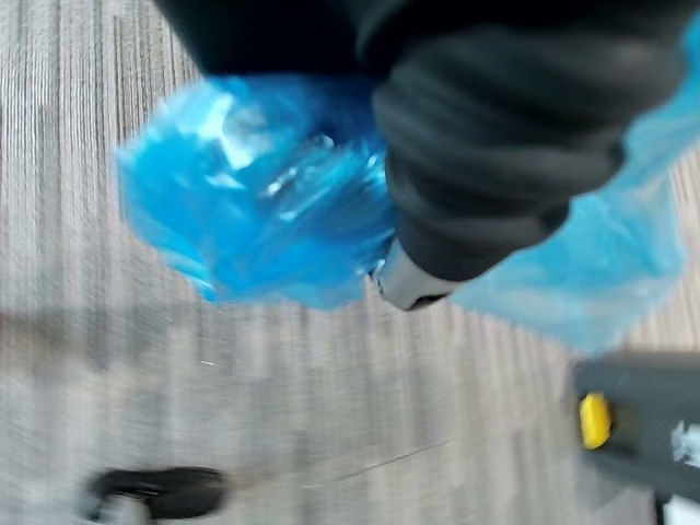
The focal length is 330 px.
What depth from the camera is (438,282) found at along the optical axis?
83mm

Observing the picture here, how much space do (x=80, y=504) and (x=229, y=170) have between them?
0.597m

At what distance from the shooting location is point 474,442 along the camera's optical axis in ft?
2.481

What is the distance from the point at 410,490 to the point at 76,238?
732mm

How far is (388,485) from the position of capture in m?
0.647

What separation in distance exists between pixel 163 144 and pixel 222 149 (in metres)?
0.018

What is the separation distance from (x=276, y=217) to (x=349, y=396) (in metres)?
0.602

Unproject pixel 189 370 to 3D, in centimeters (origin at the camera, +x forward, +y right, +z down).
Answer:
(51.8, -27.0, 15.7)

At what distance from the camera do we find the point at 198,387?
0.521 metres

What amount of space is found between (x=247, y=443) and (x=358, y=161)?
1.920ft

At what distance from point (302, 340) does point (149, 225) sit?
52.9cm

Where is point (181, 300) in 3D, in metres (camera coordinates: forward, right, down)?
(0.527, -0.288, 0.048)

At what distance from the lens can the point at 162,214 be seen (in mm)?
96

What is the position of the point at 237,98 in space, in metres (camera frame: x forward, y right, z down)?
(0.078, -0.029, -0.040)

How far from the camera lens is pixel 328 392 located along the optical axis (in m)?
0.617

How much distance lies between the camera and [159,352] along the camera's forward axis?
1.654 feet

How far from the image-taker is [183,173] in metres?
0.088

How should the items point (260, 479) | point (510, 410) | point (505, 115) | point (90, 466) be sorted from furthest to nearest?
point (510, 410) > point (260, 479) > point (90, 466) > point (505, 115)

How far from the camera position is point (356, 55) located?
0.062 m

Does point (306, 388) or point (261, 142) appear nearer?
point (261, 142)

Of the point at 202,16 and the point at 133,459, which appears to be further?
the point at 133,459

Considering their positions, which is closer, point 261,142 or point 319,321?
point 261,142

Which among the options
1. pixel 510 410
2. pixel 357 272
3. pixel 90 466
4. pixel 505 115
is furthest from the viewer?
pixel 510 410
